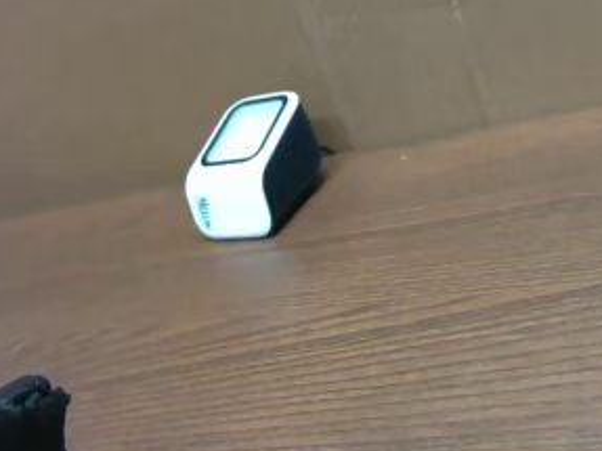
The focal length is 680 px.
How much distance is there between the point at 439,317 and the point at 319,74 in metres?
0.342

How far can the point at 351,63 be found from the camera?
0.657 meters

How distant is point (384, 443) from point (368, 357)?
0.228 feet

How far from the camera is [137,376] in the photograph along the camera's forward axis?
50.2 centimetres

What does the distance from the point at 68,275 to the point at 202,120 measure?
21.1cm

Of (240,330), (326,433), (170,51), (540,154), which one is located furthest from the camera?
(170,51)

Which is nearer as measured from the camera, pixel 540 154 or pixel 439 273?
pixel 439 273

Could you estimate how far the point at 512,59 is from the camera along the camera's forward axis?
1.918 feet

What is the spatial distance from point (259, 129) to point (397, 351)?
11.25 inches

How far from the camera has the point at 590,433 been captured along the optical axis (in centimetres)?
29.9

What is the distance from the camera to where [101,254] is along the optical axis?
72.6 cm

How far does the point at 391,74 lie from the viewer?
0.645m

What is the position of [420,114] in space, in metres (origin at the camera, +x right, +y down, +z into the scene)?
(0.118, -0.109, 0.656)

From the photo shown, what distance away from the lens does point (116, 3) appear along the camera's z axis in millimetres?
743

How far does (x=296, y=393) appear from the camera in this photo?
1.360ft

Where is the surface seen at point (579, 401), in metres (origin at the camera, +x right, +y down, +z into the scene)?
(0.133, 0.085, 0.316)

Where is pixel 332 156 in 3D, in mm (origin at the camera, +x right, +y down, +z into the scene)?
(35, -73, 720)

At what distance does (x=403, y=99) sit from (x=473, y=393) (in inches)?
14.54

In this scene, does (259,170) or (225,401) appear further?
(259,170)

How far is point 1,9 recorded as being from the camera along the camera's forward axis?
826 millimetres

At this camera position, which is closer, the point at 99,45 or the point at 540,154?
the point at 540,154

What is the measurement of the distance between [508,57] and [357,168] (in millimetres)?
180

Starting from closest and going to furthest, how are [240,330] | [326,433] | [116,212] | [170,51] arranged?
[326,433], [240,330], [170,51], [116,212]
